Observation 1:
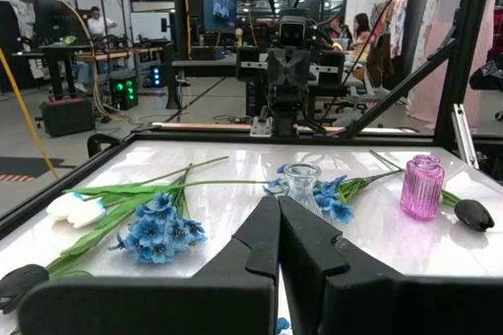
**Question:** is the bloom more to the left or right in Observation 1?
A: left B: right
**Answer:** A

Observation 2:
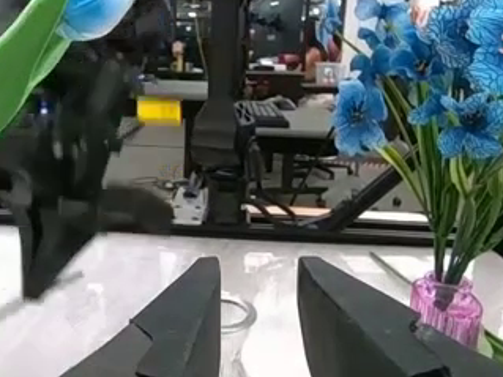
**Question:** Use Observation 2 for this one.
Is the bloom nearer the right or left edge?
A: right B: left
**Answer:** A

